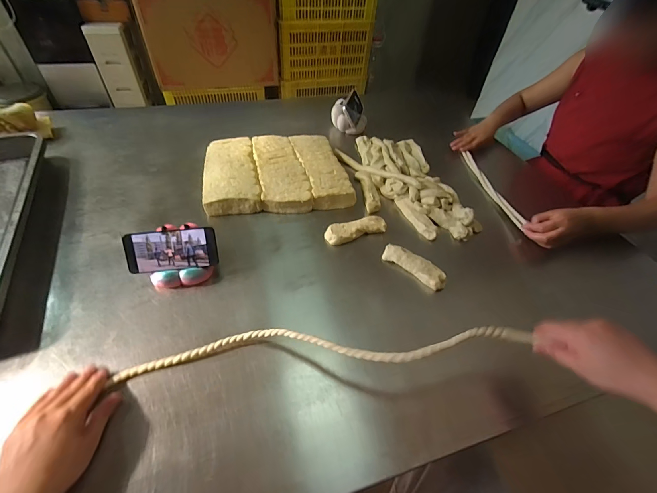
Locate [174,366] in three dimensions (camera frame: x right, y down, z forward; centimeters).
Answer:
(-24.5, 19.1, 50.4)

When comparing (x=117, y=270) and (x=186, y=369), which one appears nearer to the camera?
(x=186, y=369)

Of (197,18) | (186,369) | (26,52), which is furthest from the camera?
(26,52)

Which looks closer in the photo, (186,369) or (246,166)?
(186,369)

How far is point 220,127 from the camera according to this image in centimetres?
100.3

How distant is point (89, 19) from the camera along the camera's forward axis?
70.70 inches

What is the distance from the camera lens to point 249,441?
0.436m

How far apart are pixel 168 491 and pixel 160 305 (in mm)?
288

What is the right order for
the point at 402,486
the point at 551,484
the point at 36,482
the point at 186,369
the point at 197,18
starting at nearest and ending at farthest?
1. the point at 36,482
2. the point at 186,369
3. the point at 402,486
4. the point at 551,484
5. the point at 197,18

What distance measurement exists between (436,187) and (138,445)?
77.5cm

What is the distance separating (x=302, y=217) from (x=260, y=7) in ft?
5.124

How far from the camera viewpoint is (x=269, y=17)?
1767 millimetres

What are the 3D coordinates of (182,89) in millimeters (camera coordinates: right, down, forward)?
(-898, -969, 1953)

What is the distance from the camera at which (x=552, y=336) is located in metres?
0.429

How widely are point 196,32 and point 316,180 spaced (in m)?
1.551

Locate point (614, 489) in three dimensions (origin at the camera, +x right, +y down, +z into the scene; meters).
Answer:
(0.714, 0.607, 0.791)

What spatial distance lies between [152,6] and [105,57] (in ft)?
1.772

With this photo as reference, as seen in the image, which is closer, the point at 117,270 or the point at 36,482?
the point at 36,482

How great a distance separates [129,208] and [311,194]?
0.432 meters

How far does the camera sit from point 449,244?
2.411ft

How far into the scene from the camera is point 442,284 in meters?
0.627

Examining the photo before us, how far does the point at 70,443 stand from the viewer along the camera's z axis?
0.387 meters

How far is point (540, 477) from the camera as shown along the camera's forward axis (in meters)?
0.894
